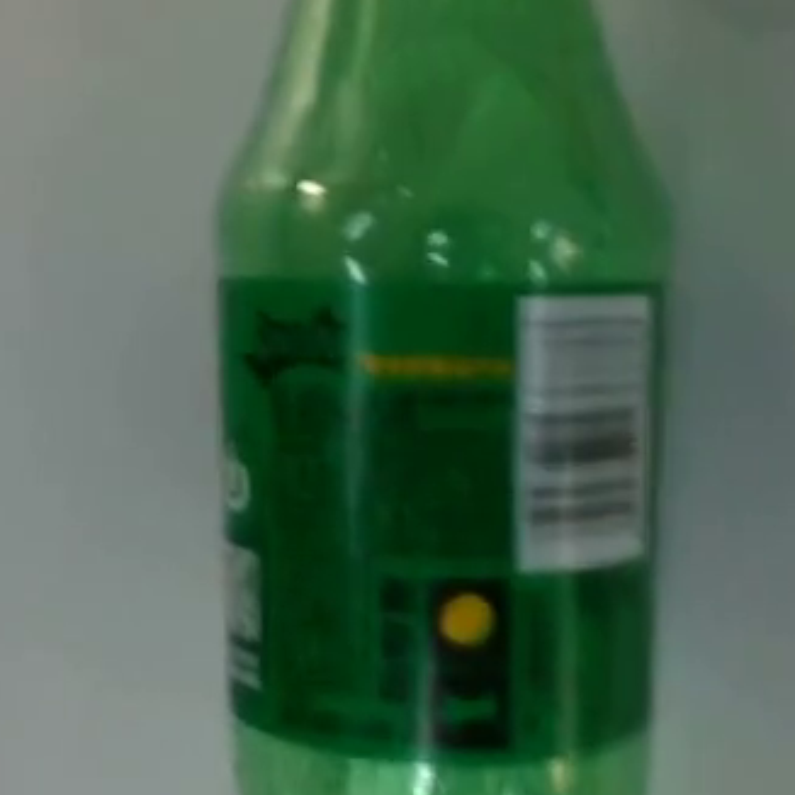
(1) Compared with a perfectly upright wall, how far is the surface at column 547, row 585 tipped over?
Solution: 64°.
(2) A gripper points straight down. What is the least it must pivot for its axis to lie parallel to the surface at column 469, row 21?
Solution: 66°.
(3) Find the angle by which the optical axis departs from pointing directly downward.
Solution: 5°.
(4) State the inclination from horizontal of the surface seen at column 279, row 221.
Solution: 42°.
